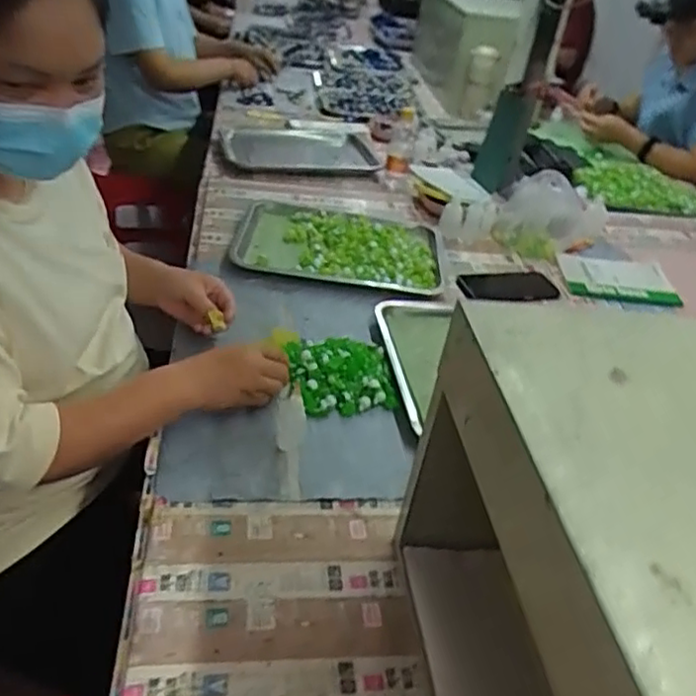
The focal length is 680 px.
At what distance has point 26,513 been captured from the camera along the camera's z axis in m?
0.767

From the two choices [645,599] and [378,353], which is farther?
[378,353]

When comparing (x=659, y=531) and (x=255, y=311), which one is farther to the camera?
(x=255, y=311)

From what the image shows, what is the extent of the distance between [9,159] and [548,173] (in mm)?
921

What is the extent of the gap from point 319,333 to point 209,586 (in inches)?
17.42

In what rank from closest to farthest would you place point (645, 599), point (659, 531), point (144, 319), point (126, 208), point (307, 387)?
point (645, 599)
point (659, 531)
point (307, 387)
point (144, 319)
point (126, 208)

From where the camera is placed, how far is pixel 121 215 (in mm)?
2063

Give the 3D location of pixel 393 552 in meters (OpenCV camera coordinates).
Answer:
(0.045, 0.200, 0.665)

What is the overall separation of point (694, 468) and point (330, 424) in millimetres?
463

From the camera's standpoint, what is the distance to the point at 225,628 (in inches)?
22.60

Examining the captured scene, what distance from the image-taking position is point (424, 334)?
96.5cm

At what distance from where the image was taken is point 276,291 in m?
1.029

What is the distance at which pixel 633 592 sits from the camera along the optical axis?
316mm

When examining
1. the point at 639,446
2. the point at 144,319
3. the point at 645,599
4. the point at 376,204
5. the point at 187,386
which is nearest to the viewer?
the point at 645,599

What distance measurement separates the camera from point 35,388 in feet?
2.318

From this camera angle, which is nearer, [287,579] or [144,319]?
[287,579]

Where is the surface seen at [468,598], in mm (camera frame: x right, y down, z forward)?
(108, 225, 608)

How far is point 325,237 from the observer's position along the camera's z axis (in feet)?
3.763

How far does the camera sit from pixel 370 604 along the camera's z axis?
0.612 m

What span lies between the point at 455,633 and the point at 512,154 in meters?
0.999

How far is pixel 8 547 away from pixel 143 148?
52.81 inches

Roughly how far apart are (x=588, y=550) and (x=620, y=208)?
131.3 cm

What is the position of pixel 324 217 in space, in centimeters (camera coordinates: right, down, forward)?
(-4.1, -22.8, 118.9)
